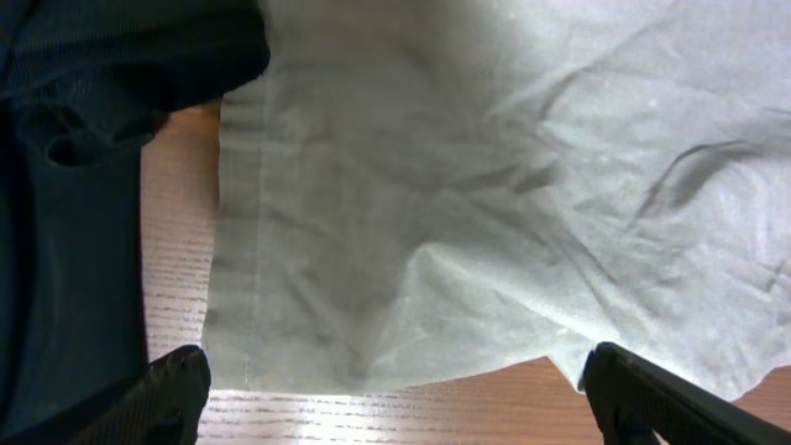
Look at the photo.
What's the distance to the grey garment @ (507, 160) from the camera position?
Roughly 8.2 inches

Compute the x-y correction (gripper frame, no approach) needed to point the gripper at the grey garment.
Right by 2.2 inches and up by 0.4 inches

